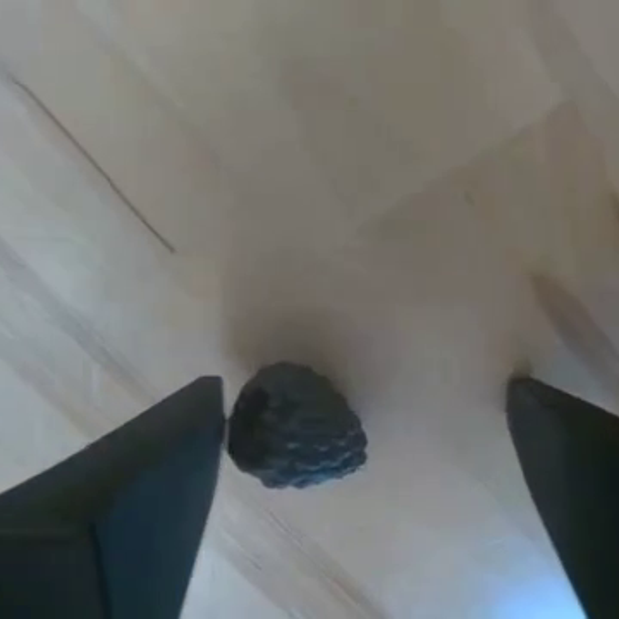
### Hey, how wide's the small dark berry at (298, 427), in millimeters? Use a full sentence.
A gripper closing on the small dark berry at (298, 427) needs an opening of about 24 mm.

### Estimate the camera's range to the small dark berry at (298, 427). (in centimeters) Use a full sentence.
From the lens, the small dark berry at (298, 427) is about 9.6 cm away.

